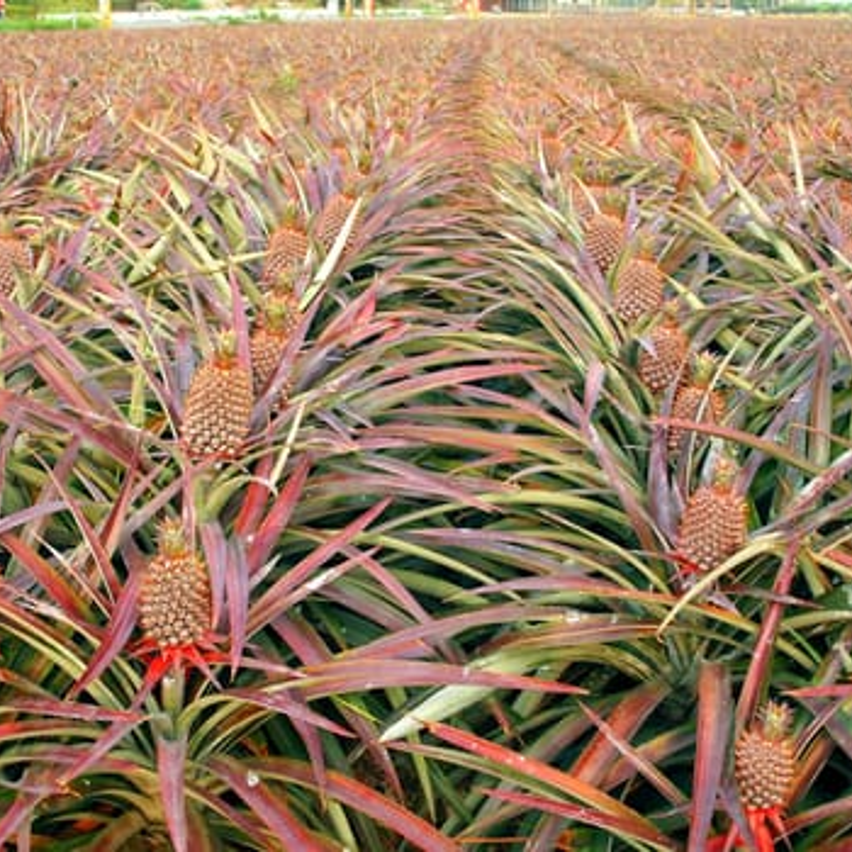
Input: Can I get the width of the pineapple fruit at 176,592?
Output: 9 cm.
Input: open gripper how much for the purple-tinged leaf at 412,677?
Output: 3 cm.
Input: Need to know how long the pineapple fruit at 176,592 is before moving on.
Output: 17 cm.
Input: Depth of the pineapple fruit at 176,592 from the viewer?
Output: 183 cm.
